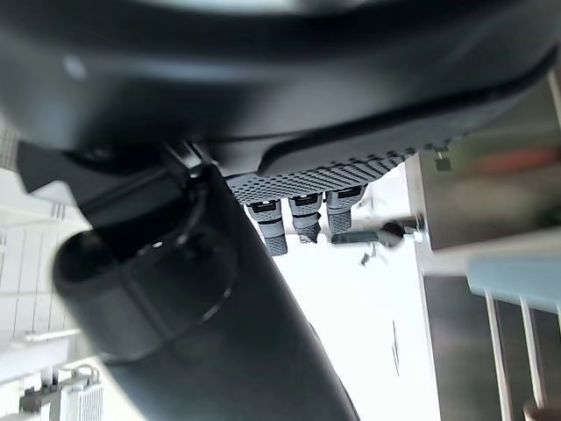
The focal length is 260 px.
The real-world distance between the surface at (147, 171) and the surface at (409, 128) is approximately 2.5 in.
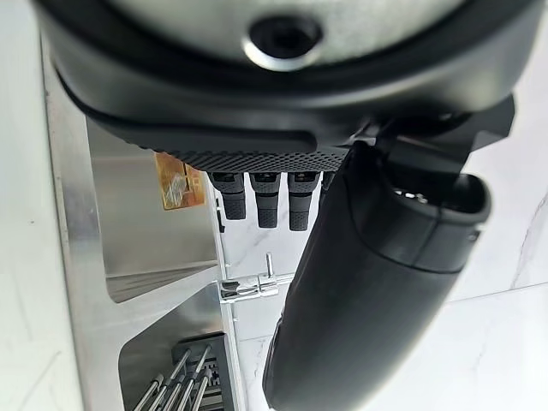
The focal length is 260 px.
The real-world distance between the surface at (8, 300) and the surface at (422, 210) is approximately 5.0 in.
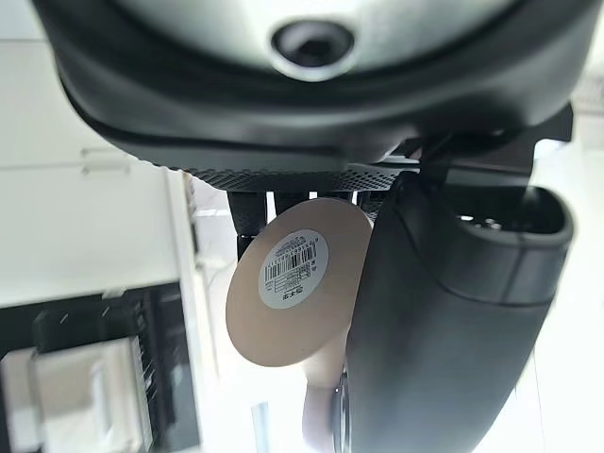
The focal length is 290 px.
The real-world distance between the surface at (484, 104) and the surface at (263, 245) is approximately 4.0 in.
